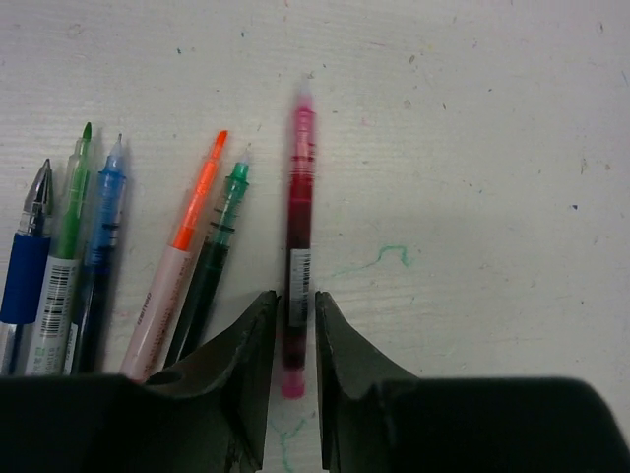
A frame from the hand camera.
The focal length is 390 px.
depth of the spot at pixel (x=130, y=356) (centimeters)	13.8
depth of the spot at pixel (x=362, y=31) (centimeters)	15.3
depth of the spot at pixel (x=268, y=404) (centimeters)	15.5
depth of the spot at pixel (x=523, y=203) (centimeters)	17.7
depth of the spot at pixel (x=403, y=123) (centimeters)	16.0
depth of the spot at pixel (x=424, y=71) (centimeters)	16.1
